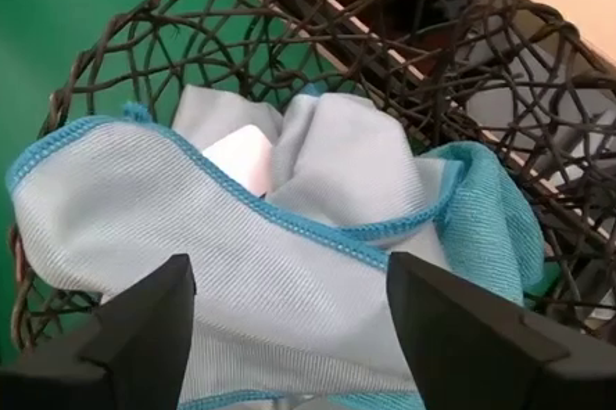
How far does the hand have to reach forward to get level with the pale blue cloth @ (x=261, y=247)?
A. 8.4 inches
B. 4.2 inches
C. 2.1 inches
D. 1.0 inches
C. 2.1 inches
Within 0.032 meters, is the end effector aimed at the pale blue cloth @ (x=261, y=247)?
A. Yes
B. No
A. Yes
